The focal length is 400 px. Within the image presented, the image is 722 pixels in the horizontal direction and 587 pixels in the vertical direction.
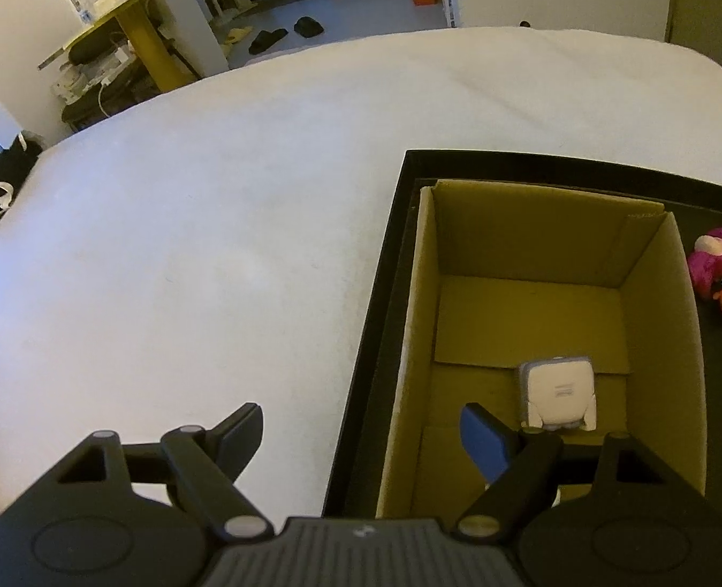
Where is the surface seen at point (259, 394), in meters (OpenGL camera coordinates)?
(-0.076, -0.075, -0.285)

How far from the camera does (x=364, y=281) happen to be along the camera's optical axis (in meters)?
0.316

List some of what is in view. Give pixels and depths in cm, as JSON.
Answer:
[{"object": "cardboard box", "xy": [683, 332], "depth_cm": 15.5}, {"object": "tray", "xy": [378, 300], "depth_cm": 27.6}]

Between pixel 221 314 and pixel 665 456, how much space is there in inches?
13.44

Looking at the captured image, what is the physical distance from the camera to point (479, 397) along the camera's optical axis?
0.785 ft

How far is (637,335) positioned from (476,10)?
4.893 ft

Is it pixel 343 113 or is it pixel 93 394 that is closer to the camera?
pixel 93 394

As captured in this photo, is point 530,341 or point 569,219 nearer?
point 569,219

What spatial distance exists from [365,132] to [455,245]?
231 millimetres

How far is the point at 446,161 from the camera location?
32.5 cm

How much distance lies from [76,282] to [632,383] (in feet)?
1.934

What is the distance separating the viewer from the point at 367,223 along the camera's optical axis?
0.347m

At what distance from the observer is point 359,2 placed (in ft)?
6.014

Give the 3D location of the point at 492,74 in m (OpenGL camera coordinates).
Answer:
(0.169, 0.285, -0.440)

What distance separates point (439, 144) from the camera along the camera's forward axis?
384mm

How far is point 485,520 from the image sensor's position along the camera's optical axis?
59mm

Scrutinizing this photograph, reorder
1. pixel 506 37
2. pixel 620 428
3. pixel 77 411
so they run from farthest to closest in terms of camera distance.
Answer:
pixel 506 37 → pixel 77 411 → pixel 620 428

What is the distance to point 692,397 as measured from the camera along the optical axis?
13.7 cm
